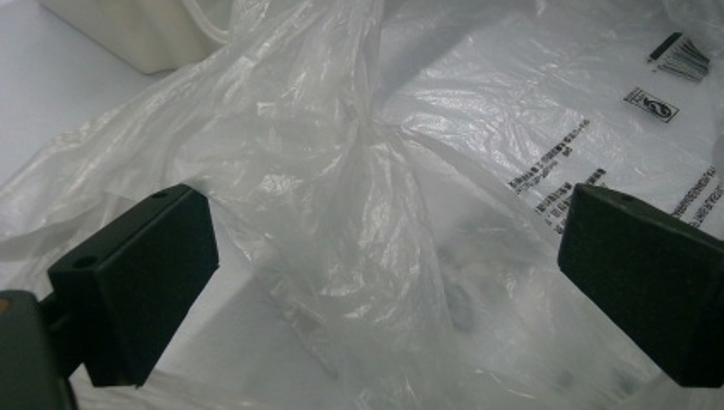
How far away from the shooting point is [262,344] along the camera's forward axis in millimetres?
130

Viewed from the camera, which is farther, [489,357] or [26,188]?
[26,188]

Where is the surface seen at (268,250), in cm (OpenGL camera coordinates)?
(-3.6, -1.7, -14.2)

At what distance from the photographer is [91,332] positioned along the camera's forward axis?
6.4 centimetres

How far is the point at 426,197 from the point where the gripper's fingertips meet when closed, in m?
0.047

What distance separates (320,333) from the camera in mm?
116

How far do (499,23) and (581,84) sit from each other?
0.065 metres

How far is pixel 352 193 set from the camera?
160 mm

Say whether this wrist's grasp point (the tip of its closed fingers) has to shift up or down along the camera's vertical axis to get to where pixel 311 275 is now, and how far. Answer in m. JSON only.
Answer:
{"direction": "down", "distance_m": 0.023}

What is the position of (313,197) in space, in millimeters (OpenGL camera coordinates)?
(-21, 3, -160)

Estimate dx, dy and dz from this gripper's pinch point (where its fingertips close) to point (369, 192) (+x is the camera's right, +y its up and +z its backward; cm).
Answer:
(-0.7, 0.8, -4.9)

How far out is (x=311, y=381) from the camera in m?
0.123

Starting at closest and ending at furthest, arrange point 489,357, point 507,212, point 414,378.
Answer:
point 414,378 → point 489,357 → point 507,212

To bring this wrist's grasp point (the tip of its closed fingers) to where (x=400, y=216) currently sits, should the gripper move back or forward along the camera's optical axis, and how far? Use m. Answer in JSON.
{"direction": "forward", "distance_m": 0.036}

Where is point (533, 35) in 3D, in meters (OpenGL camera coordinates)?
(0.101, 0.101, -0.218)

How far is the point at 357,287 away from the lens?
12.3 cm

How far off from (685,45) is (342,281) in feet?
0.769

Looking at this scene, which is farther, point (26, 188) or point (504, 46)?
point (504, 46)

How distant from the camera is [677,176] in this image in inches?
6.38

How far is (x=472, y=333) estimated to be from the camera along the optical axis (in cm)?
12.6

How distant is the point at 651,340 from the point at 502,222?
0.079m

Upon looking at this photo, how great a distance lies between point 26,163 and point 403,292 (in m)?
0.190

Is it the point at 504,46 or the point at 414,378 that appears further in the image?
the point at 504,46

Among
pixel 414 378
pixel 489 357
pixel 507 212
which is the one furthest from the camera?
pixel 507 212

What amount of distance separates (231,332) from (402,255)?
0.067m

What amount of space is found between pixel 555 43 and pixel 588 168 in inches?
3.61

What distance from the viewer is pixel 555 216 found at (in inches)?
5.96
